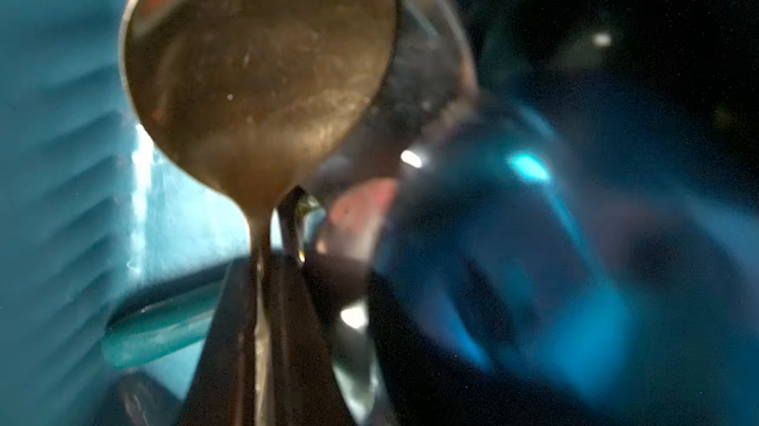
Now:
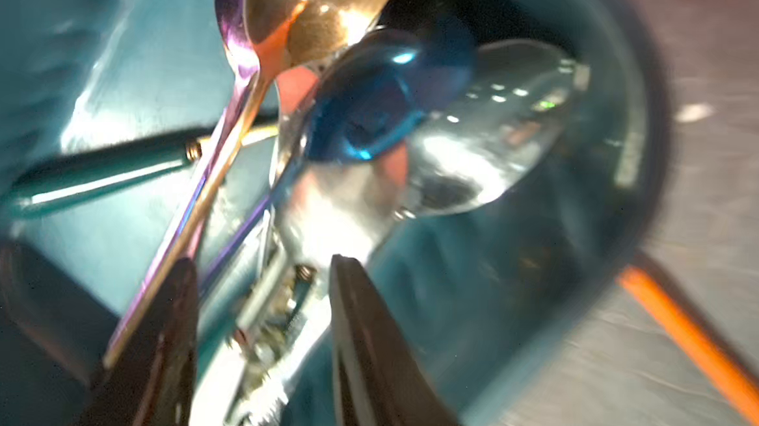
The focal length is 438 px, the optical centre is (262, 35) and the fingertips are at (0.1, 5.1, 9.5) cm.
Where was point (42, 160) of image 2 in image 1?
[126, 297]
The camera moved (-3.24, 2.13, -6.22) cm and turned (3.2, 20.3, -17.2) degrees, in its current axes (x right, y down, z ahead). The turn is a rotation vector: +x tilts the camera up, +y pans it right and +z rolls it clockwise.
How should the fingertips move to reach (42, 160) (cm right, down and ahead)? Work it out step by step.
Match in image 1: (126, 297)
Lens distortion: small
With the camera's turn undone = (126, 297) rotated by (-3.2, -20.3, 17.2) degrees = (-190, 308)
Shift in x = -190 − 42 = -232 px
Pixels from centre = -190 − 262 = -452 px
Depth = (focal length × move right − pixels from centre × move ahead) / shift = (438 × (-3.24) − (-452) × (-6.22)) / (-232) = (-1419.12 − 2811.44) / (-232) = -4230.56 / (-232) = 18.2 cm
Right of the camera ≈ -9.1 cm
Down from the camera ≈ 4.9 cm
Offset = (right, down, depth) − fingertips = (-9.1, 4.9, 18.2) − (0.1, 5.1, 9.5) = (-9.2, -0.2, 8.7) cm
If I closed now, would that point be between the fingertips? no
